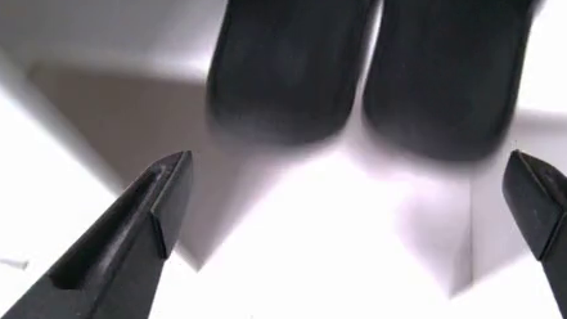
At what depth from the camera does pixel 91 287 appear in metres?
0.075

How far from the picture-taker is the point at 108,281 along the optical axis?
3.00 inches

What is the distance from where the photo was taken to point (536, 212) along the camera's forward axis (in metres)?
0.100

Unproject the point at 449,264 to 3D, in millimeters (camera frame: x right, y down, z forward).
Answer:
(142, 90, 342)

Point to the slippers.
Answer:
[287, 45]

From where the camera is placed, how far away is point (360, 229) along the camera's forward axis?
37.2 centimetres

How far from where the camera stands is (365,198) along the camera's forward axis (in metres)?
0.383

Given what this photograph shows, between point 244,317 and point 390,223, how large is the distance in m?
0.151

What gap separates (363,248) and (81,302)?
31.6cm

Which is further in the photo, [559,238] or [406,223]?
[406,223]

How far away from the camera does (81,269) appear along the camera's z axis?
0.263 ft

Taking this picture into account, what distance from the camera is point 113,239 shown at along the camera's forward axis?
0.285 feet

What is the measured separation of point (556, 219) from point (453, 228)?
282 millimetres

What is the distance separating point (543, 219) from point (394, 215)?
0.911ft

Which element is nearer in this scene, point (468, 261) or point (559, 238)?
point (559, 238)

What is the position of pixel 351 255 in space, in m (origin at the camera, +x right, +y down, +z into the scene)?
(0.061, 0.085, 0.365)

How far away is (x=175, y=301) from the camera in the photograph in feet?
1.213
